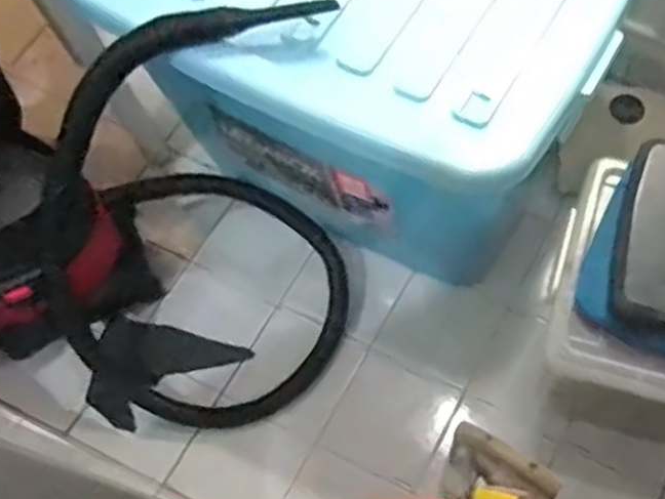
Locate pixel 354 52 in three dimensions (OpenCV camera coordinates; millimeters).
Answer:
(41, -273, 1077)

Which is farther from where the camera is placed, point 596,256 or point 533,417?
point 533,417

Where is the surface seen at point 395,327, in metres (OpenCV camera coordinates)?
(0.127, 0.154, 1.389)

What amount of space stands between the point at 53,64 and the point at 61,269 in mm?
709

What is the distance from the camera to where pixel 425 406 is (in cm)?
135.6

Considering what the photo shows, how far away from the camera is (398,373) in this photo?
4.504 feet

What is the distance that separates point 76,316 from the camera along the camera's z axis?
140.3 centimetres

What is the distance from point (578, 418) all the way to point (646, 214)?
460 millimetres

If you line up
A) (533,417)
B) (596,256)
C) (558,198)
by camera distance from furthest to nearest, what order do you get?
(558,198) > (533,417) > (596,256)

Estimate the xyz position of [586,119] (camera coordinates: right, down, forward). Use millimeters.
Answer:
(538, -274, 1482)

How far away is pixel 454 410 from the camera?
4.393 ft

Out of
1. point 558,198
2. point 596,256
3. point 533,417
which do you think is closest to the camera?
point 596,256

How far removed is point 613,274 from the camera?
0.993 m

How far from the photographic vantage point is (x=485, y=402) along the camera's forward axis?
1.336 metres

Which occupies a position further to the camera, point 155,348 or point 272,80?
point 155,348

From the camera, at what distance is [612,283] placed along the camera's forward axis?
0.987 m

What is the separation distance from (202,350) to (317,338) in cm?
21.5

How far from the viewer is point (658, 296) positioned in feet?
3.143

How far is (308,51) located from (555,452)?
813 mm

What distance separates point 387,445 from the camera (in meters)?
1.344

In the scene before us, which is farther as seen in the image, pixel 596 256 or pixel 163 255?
pixel 163 255

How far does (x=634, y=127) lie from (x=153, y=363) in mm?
1068

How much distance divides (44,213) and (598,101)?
41.54 inches
